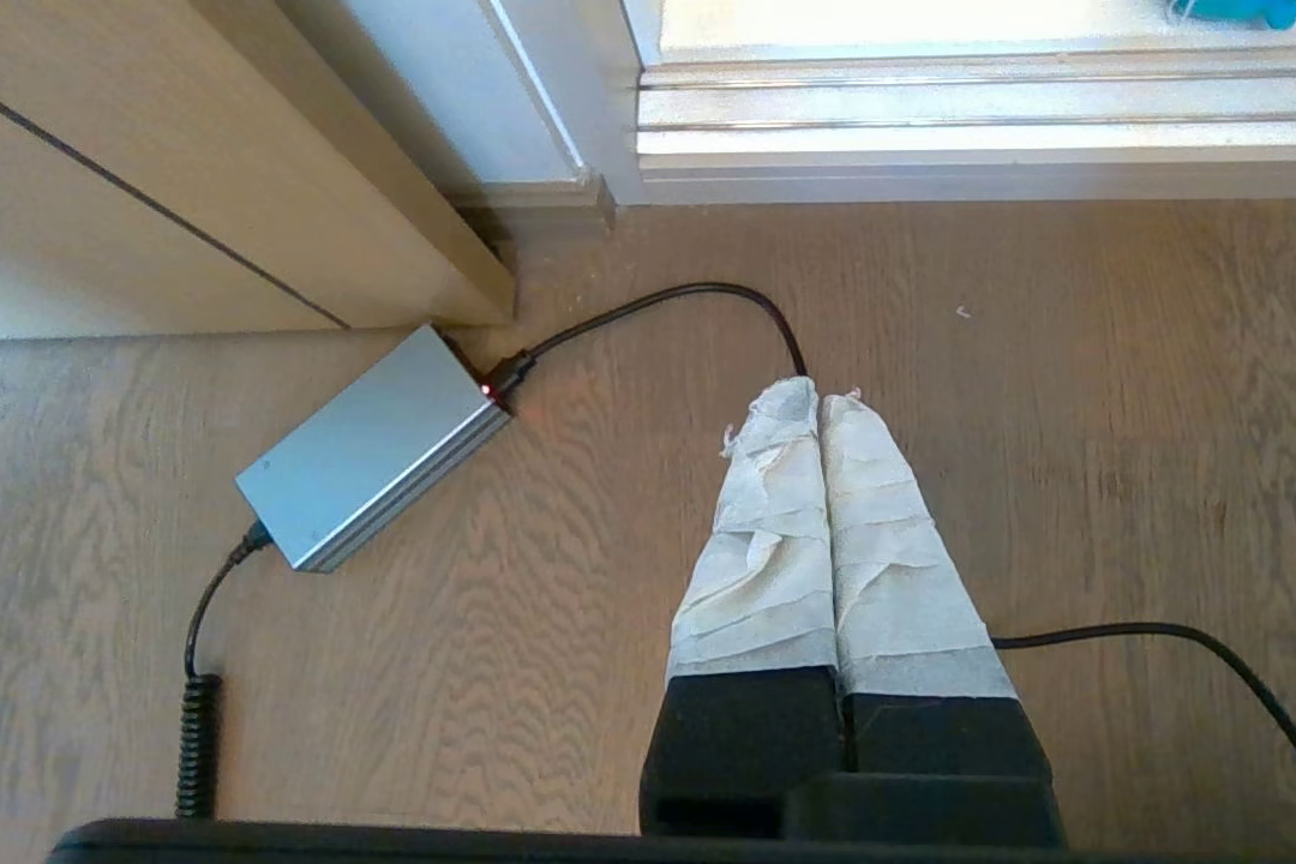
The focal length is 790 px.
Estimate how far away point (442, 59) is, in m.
0.550
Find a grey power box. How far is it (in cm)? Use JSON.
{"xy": [413, 418], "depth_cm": 67.8}
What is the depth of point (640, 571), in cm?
68.8
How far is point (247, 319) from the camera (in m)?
0.721
